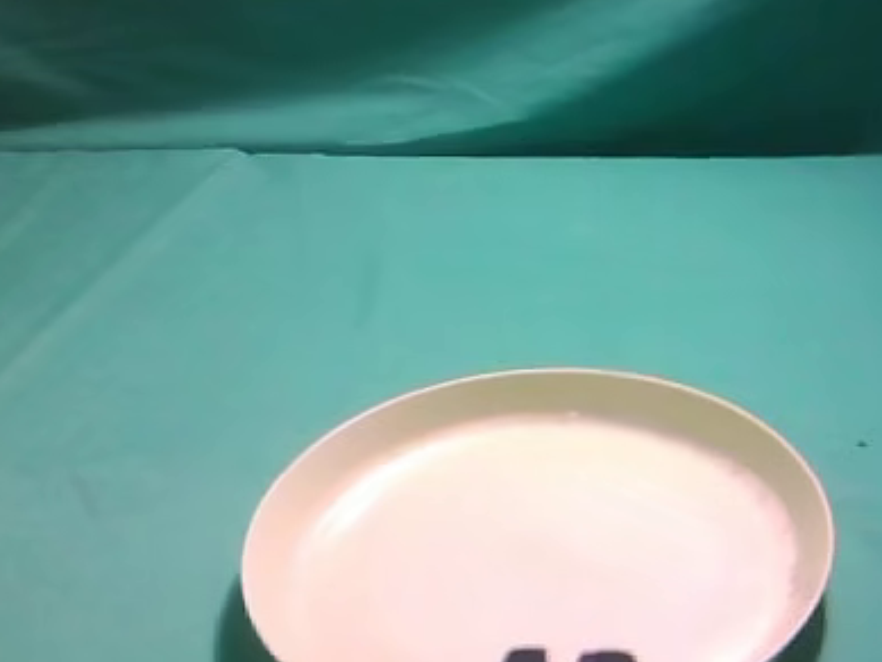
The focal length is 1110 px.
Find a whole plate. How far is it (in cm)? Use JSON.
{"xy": [522, 540], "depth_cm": 37.2}
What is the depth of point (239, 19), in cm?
68.8
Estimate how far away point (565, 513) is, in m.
0.382
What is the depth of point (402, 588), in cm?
35.3
